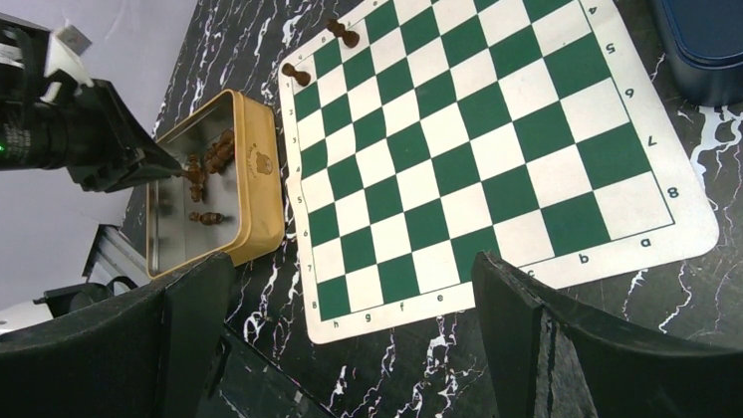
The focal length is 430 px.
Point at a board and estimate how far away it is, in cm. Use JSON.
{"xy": [481, 136], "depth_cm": 35.0}
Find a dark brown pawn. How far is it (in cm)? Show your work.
Position in the image: (335, 27)
Endpoints: (327, 23), (357, 43)
Apparent size = √((357 - 327)² + (43 - 23)²) = 36 px
Real size ≈ 3.8 cm
Depth = focal length · real size / apparent size = 430 · 3.8 / 36 = 45.4 cm
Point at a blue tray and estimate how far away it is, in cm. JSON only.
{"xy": [727, 43], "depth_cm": 26.3}
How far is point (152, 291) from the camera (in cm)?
10.1
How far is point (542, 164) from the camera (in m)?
0.318
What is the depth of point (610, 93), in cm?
29.9
